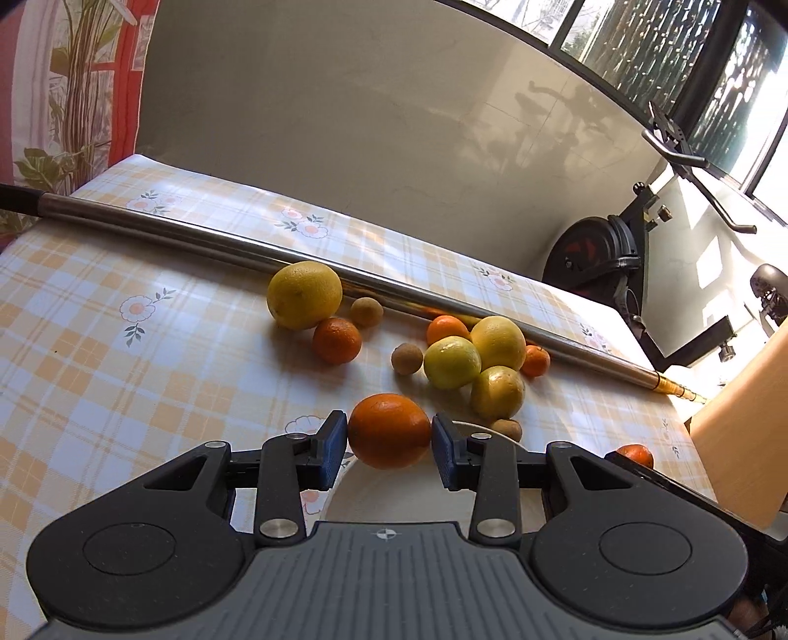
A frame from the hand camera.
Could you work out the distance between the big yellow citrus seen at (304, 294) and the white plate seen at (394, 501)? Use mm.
161
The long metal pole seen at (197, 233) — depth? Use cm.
30.4
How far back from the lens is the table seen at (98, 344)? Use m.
0.213
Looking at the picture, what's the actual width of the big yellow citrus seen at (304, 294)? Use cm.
6.1
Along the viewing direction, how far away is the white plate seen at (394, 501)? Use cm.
22.1
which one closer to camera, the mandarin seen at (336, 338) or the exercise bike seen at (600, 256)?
mandarin
